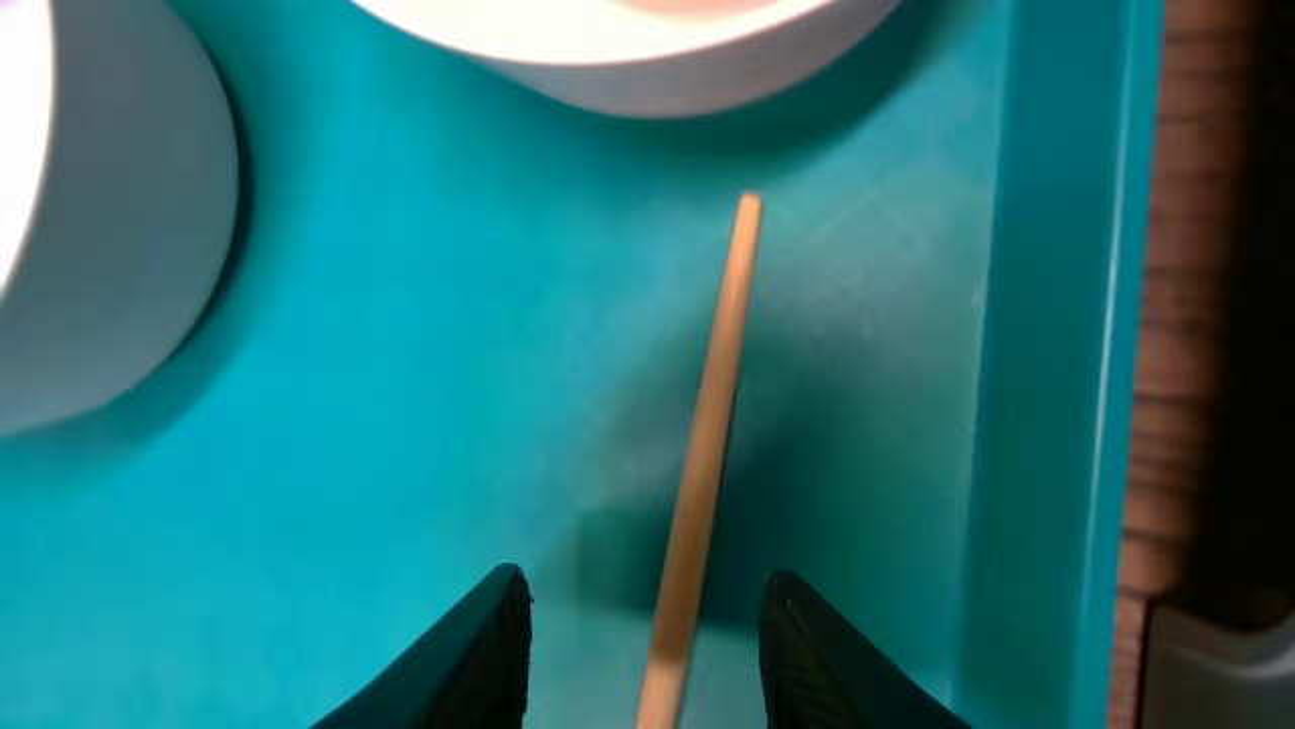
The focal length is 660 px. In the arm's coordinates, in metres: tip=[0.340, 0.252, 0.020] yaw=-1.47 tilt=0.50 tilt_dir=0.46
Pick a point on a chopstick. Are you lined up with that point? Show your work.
Chopstick: pixel (709, 442)
Spot straight below the gripper: (667, 558)
Gap right in the picture: about 0.008 m
Gap up in the picture: about 0.021 m
Picture right, in the arm's axes = (cos(yaw), sin(yaw)) = (cos(-1.47), sin(-1.47)) = (0.101, -0.995)
Picture up, in the arm's axes = (-sin(yaw), cos(yaw)) = (0.995, 0.101)
Move = gap right * picture right + gap up * picture up = 0.008 * (0.101, -0.995) + 0.021 * (0.995, 0.101) = (0.022, -0.006) m
Goal = tip + move = (0.340, 0.252) + (0.022, -0.006) = (0.362, 0.246) m
Distance to move = sqrt(0.022^2 + (-0.006)^2) = 0.023 m
Lined up (within 0.02 m)? 0.023 >= 0.02, so no
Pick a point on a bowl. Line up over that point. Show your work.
Bowl: pixel (654, 59)
Spot straight below the gripper: (667, 558)
Gap right in the picture: about 0.005 m
Gap up in the picture: about 0.071 m
Picture right, in the arm's axes = (cos(yaw), sin(yaw)) = (cos(-1.47), sin(-1.47)) = (0.101, -0.995)
Picture up, in the arm's axes = (-sin(yaw), cos(yaw)) = (0.995, 0.101)
Move = gap right * picture right + gap up * picture up = 0.005 * (0.101, -0.995) + 0.071 * (0.995, 0.101) = (0.071, 0.002) m
Goal = tip + move = (0.340, 0.252) + (0.071, 0.002) = (0.411, 0.254) m
Distance to move = sqrt(0.071^2 + 0.002^2) = 0.071 m
Lined up before the move (within 0.02 m)? 0.071 >= 0.02, so no
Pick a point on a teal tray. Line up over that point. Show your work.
Teal tray: pixel (407, 426)
Spot straight below the gripper: (667, 558)
Gap right in the picture: about -0.053 m
Gap up in the picture: about 0.023 m
Picture right, in the arm's axes = (cos(yaw), sin(yaw)) = (cos(-1.47), sin(-1.47)) = (0.101, -0.995)
Picture up, in the arm's axes = (-sin(yaw), cos(yaw)) = (0.995, 0.101)
Move = gap right * picture right + gap up * picture up = -0.053 * (0.101, -0.995) + 0.023 * (0.995, 0.101) = (0.018, 0.055) m
Goal = tip + move = (0.340, 0.252) + (0.018, 0.055) = (0.358, 0.307) m
Distance to move = sqrt(0.018^2 + 0.055^2) = 0.058 m
Lined up before the move (within 0.02 m)? 0.058 >= 0.02, so no
